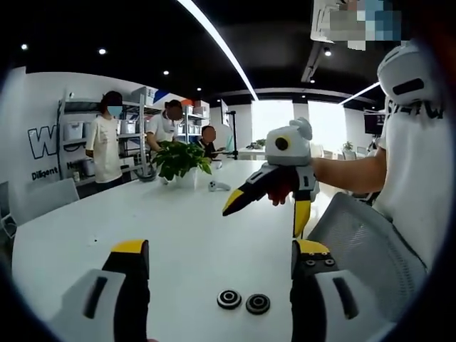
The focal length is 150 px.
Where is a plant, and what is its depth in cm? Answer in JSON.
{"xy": [178, 157], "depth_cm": 83.2}
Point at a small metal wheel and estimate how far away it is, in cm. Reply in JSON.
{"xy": [229, 298], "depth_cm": 19.7}
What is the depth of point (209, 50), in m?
2.559
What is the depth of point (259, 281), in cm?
25.0
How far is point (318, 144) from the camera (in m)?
4.579
